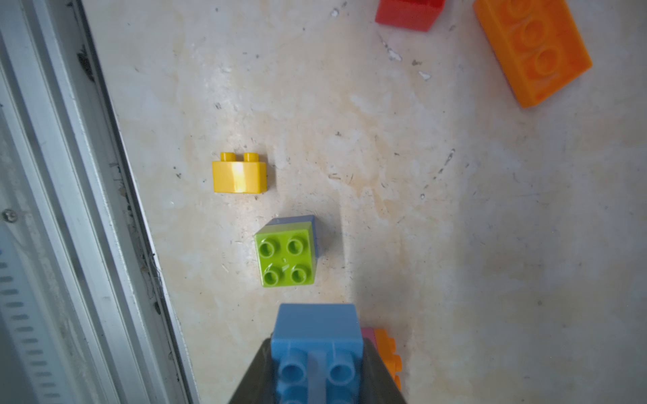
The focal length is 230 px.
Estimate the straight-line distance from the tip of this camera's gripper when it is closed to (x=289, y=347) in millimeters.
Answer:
25

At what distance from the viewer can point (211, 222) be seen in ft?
0.557

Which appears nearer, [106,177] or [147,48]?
[147,48]

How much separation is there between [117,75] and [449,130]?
225 mm

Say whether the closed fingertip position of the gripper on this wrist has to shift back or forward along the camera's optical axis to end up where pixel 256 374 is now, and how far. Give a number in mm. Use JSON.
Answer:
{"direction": "back", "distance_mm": 23}

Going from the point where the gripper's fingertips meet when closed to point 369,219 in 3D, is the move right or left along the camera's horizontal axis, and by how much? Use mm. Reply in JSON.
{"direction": "right", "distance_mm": 35}

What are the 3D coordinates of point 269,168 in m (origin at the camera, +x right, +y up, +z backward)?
(-0.035, 0.030, -0.158)

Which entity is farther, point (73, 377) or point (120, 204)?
point (73, 377)

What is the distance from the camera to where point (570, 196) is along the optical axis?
0.146 m

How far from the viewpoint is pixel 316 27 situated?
0.457 ft

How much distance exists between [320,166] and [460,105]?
0.094 metres

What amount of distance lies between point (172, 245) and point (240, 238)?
0.183ft

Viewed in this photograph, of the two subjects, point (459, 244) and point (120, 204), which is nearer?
point (459, 244)

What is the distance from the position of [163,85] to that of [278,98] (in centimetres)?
8.0

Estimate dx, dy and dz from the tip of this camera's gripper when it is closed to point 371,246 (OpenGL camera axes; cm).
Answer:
(3.7, 2.9, -6.7)

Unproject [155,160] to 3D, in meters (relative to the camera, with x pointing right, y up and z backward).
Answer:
(-0.118, 0.037, -0.164)

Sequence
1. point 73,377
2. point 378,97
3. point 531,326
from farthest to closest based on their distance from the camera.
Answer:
1. point 73,377
2. point 531,326
3. point 378,97

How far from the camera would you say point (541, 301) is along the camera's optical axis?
6.32 inches

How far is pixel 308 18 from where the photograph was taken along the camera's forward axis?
139 millimetres

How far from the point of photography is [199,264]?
0.583 feet

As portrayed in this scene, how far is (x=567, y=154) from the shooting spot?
0.463 feet

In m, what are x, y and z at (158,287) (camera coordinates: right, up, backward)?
(-0.140, -0.059, -0.198)

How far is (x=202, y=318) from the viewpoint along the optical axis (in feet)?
0.615

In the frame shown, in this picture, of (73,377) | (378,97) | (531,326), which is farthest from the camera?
(73,377)

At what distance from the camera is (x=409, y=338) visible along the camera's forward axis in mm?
174

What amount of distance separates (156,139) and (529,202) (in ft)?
0.844

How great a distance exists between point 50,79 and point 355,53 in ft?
0.684
